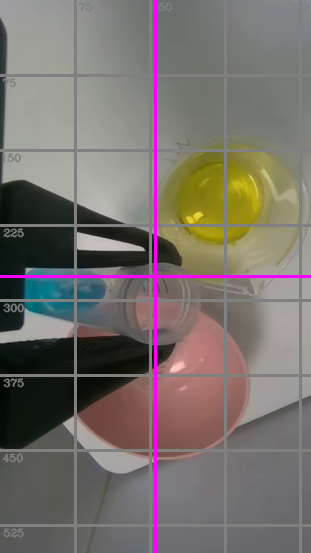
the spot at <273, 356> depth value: 292mm
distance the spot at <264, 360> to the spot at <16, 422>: 273mm
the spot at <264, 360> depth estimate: 294mm
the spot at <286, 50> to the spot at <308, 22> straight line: 20mm
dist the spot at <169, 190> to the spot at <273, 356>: 188mm
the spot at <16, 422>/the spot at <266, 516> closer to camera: The spot at <16, 422>
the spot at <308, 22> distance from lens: 208mm
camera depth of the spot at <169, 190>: 255mm
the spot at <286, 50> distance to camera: 215mm
